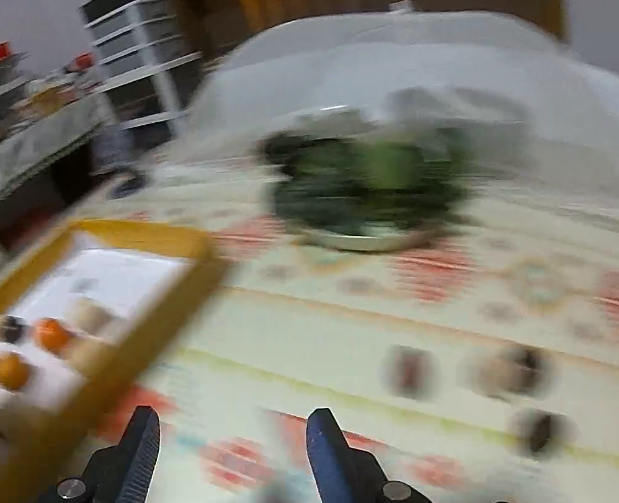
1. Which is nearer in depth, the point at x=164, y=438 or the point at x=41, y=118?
the point at x=164, y=438
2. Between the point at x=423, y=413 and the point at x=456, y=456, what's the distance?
3.3 cm
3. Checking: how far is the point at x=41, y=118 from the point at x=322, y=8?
120.0 cm
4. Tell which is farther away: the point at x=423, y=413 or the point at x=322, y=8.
the point at x=322, y=8
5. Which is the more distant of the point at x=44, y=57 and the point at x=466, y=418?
the point at x=44, y=57
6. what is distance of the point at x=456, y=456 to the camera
17.3 cm
